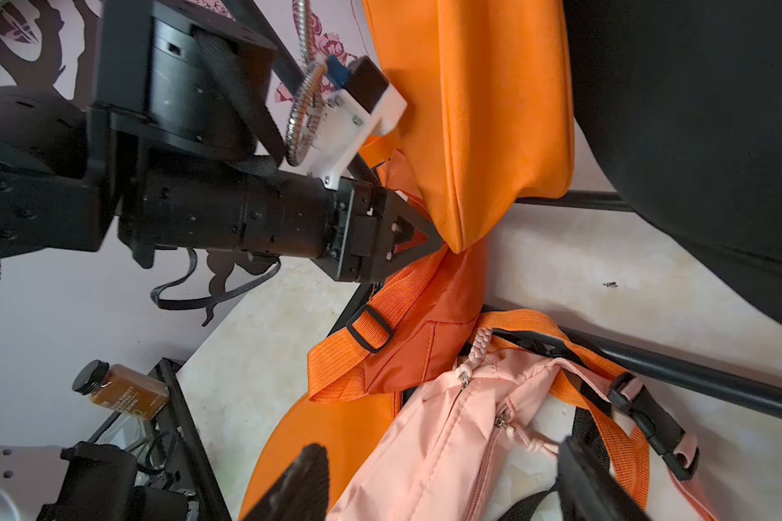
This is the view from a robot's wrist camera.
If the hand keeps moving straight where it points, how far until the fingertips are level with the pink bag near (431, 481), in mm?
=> 97
